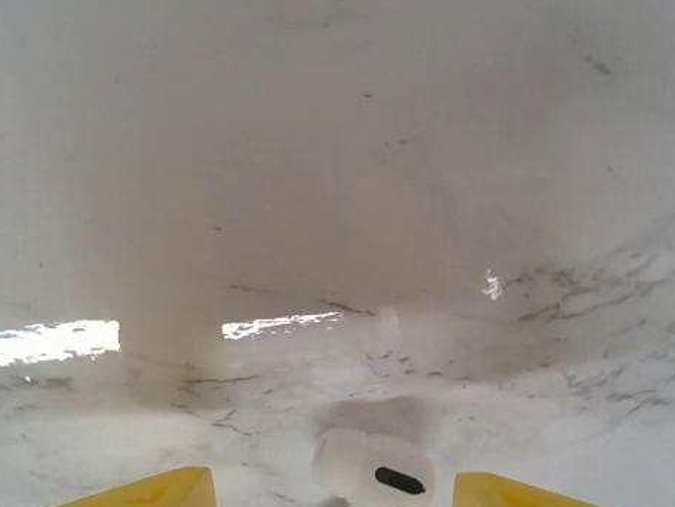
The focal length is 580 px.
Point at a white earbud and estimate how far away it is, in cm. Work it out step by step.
Position in the image: (379, 472)
Edge pixels: (331, 492), (432, 492)
Span in the image = 432 - 331 = 101 px
True span ≈ 1.9 cm
Depth = focal length * true span / span in the image = 580 * 1.9 / 101 = 10.9 cm
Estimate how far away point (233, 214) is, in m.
0.09
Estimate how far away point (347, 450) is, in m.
0.11
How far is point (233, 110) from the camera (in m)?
0.08
